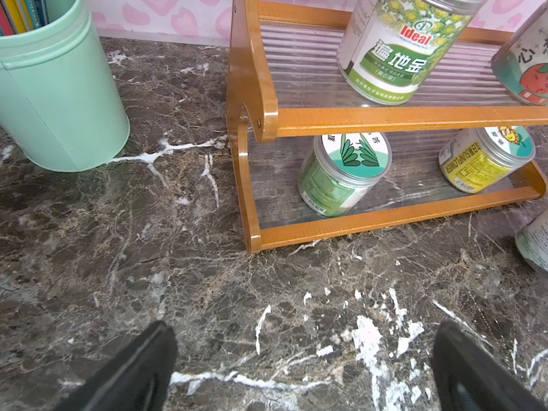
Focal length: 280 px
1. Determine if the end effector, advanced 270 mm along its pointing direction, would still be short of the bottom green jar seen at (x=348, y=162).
No.
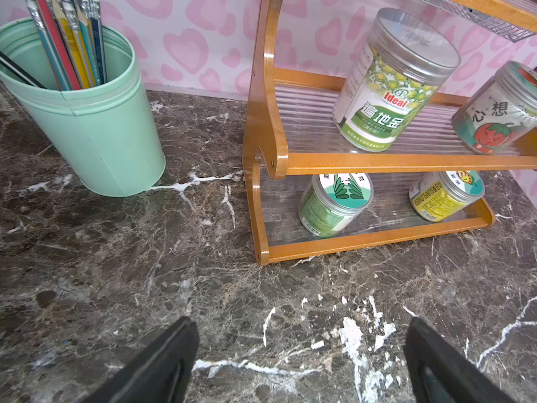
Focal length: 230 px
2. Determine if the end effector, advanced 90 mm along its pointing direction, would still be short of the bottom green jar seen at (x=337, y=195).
Yes.
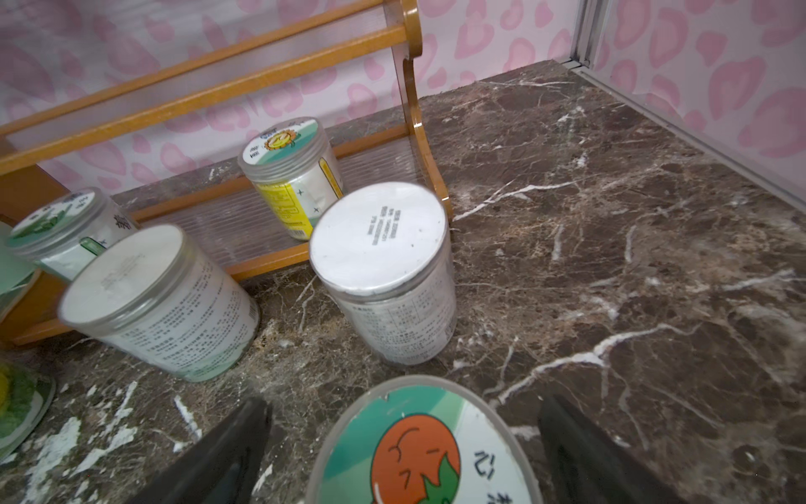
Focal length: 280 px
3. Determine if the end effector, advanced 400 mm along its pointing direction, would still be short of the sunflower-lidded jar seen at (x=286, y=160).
No.
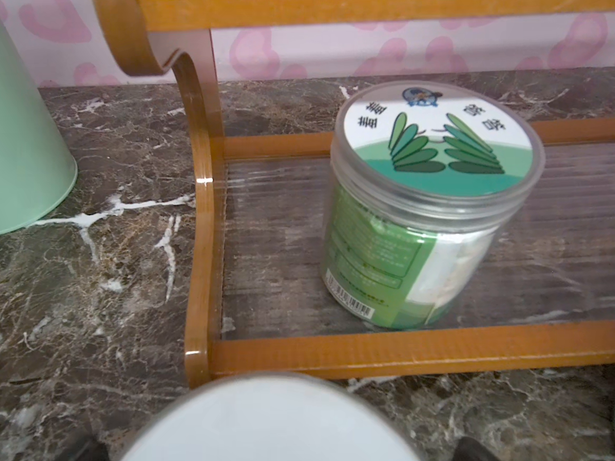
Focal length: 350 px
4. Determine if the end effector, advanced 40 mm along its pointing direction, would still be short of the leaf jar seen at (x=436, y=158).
Yes.
